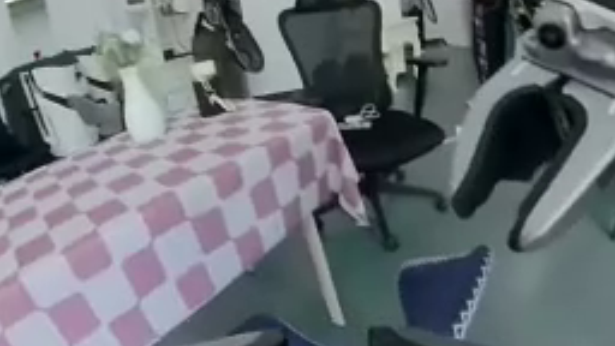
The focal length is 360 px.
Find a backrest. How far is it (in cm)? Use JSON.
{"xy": [332, 39], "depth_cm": 165.2}
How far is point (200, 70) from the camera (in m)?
0.966
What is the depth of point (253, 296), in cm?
136.0
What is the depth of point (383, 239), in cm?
152.6
